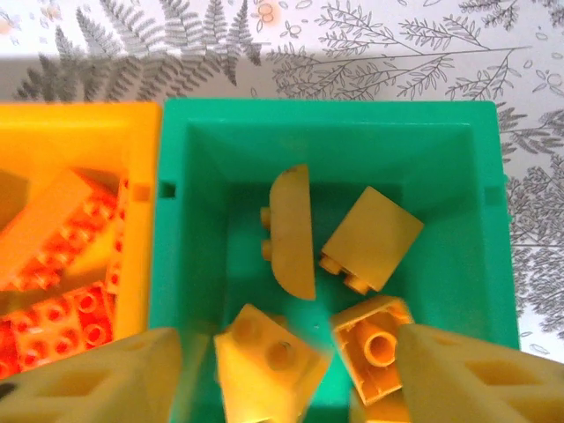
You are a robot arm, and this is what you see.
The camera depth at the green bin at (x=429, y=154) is 14.1 centimetres.
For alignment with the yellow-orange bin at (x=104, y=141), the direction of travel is left.
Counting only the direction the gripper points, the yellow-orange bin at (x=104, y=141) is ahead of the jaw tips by 6.7 centimetres.
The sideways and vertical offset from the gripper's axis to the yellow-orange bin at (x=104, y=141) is 7.3 centimetres to the left and 3.9 centimetres up.
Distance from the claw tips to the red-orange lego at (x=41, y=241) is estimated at 13.8 centimetres.
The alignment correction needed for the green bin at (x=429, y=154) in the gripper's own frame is 5.9 centimetres to the right and 3.3 centimetres up.
